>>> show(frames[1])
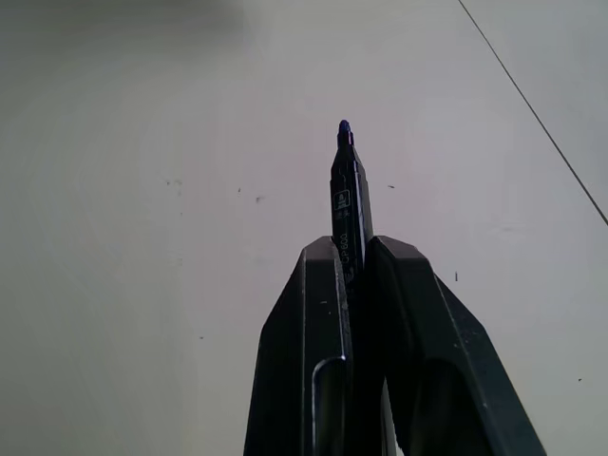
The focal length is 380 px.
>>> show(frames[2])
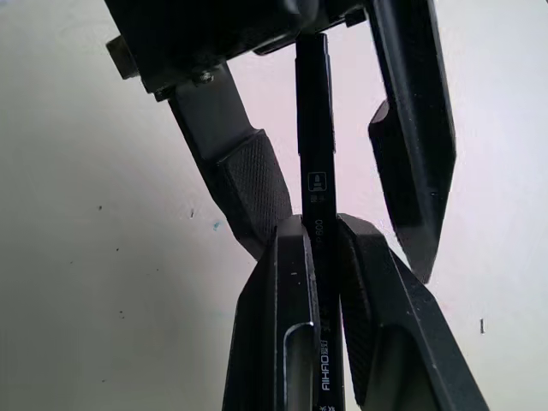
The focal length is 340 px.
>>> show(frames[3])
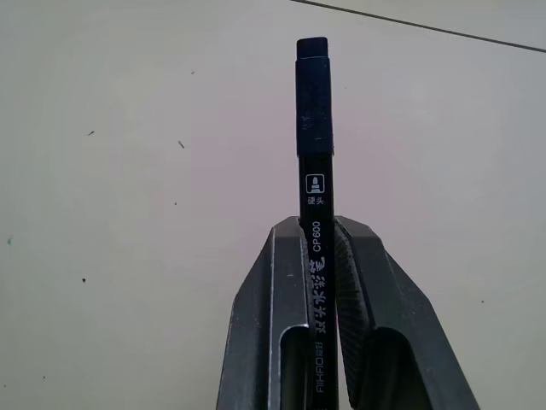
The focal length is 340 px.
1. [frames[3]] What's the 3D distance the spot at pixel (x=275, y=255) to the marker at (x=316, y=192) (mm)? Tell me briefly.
approx 25 millimetres
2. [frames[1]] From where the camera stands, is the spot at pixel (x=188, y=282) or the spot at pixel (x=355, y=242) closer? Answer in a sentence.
The spot at pixel (x=355, y=242) is closest.
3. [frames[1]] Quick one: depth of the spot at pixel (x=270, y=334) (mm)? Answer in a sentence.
The camera is 64 millimetres from the spot at pixel (x=270, y=334).
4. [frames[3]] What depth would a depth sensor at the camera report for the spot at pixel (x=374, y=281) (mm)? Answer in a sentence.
The spot at pixel (x=374, y=281) sits about 68 millimetres away.
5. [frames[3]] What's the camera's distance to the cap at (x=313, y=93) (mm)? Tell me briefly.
92 millimetres from the camera.
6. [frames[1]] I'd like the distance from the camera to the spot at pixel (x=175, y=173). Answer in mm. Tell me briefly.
225 millimetres or so.
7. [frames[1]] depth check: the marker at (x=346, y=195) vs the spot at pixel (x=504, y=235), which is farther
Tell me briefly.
Farther: the spot at pixel (x=504, y=235)
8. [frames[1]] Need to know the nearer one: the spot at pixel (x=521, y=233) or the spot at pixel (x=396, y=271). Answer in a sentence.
The spot at pixel (x=396, y=271) is closest.
